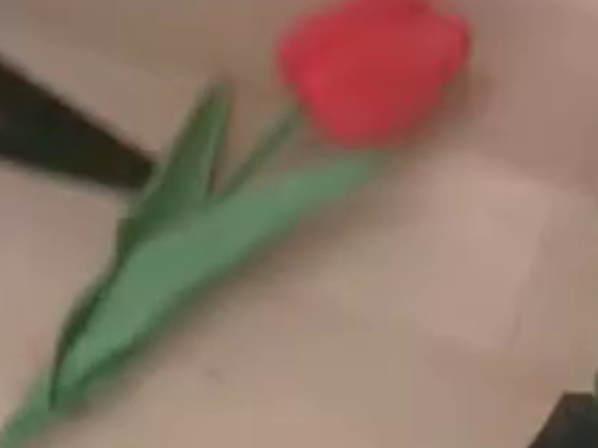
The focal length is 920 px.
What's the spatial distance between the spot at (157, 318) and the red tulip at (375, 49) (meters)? It's about 0.090 meters.
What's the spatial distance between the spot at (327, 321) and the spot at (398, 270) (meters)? It's about 0.022 meters.
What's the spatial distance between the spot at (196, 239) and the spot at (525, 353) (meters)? It's about 0.090 meters.
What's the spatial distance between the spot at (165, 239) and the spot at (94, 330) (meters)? It's about 0.029 meters.
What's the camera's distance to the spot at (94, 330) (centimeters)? Its depth is about 25.3 centimeters.
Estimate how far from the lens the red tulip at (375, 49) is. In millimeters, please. It's roughly 222 millimeters from the lens.
